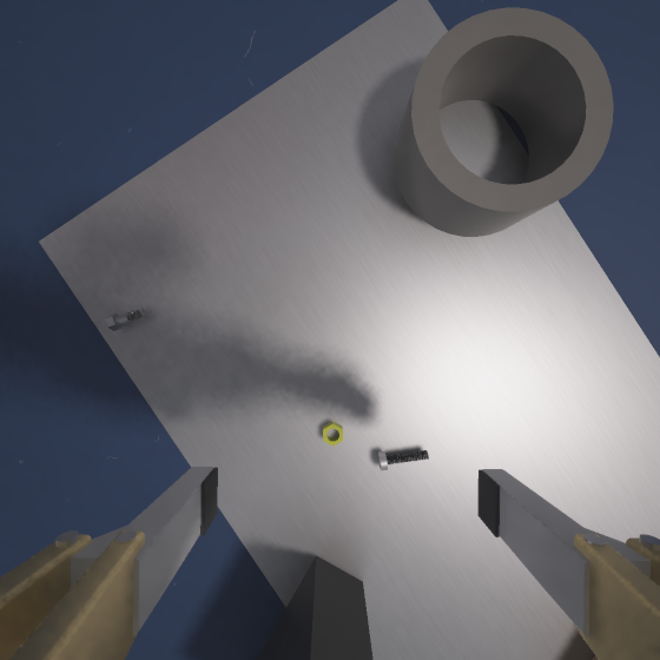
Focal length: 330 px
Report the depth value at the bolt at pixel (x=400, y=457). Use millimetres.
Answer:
roughly 211 millimetres
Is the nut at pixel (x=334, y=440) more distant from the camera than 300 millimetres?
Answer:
no
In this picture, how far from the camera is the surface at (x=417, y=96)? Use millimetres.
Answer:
roughly 167 millimetres
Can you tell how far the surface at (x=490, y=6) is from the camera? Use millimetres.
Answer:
roughly 217 millimetres
